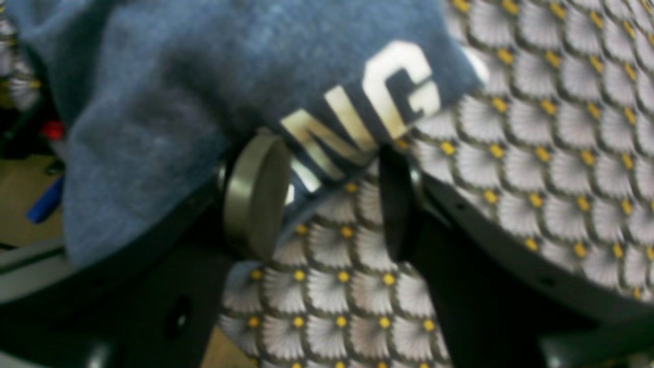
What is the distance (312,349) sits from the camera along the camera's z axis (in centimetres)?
16.9

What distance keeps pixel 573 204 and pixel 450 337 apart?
14.8cm

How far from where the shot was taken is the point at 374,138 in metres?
0.133

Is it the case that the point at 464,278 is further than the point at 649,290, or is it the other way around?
the point at 649,290

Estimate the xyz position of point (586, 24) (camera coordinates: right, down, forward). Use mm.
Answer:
(151, -94, 161)

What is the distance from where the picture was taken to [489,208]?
0.547 feet

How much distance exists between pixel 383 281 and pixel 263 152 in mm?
118

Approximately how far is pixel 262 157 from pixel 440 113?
0.120 metres

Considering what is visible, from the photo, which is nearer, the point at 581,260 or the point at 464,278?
the point at 464,278

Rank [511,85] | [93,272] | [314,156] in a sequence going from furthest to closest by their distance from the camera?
[511,85]
[314,156]
[93,272]

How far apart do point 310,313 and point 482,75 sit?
17.3 cm

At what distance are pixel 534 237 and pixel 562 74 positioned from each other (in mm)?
98

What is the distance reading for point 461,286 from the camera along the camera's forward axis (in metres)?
0.070

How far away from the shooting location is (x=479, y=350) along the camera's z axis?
0.066 m

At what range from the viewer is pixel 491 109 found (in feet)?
0.538

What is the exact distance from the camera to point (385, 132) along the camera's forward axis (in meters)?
0.134

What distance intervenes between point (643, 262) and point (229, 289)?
10.03 inches

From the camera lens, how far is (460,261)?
7.0 centimetres

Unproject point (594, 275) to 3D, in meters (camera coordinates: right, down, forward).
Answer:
(0.164, 0.056, 0.169)

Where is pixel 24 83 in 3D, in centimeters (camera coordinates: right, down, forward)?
(-17.8, -5.9, 16.0)

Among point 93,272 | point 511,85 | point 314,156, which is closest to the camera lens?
point 93,272

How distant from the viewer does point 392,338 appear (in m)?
0.170

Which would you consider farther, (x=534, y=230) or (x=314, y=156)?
(x=534, y=230)
